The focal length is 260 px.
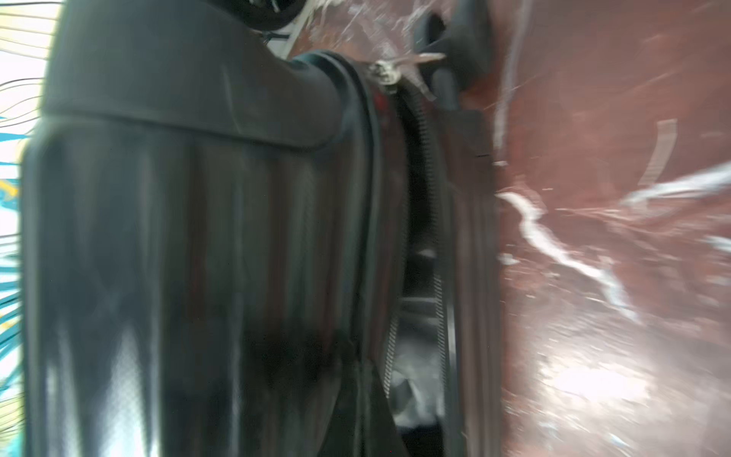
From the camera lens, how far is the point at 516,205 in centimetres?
20.2

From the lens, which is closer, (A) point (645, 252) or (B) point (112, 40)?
(B) point (112, 40)

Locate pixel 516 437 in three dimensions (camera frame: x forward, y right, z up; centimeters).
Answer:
(23.1, 14.1, -17.8)

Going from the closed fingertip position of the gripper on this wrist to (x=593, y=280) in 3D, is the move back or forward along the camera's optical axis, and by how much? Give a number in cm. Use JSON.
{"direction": "forward", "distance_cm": 8.2}

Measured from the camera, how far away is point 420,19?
215 mm

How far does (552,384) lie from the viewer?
0.204m

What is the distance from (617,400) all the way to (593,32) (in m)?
0.228

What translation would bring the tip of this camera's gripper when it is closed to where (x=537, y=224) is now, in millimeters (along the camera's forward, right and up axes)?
(100, 134, 52)

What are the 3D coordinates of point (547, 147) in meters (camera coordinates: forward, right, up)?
(0.183, 0.134, 0.052)

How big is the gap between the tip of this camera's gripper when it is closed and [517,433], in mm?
230

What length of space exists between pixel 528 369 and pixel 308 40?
0.418 meters

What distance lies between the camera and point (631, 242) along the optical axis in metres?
0.162

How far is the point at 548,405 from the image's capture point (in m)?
0.209

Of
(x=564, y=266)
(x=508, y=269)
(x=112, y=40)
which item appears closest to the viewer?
(x=112, y=40)

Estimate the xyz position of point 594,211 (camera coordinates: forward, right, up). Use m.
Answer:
(0.171, 0.157, 0.009)

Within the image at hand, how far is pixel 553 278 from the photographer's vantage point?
0.193 metres

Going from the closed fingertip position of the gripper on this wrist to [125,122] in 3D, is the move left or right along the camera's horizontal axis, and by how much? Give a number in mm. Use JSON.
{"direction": "left", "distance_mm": 49}

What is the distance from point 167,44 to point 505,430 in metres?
0.331

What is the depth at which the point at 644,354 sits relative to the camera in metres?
0.166

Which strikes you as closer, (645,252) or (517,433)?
(645,252)

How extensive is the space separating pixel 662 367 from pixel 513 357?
0.285ft

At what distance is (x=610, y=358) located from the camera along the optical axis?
0.582 ft

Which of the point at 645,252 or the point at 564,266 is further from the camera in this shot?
the point at 564,266

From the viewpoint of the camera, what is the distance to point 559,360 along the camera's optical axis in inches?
7.82

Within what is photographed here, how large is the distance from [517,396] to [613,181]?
0.583 feet

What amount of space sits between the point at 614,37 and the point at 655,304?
0.153 meters

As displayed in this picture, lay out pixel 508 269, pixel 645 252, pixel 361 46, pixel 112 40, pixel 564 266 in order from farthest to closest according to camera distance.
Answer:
1. pixel 361 46
2. pixel 508 269
3. pixel 564 266
4. pixel 645 252
5. pixel 112 40
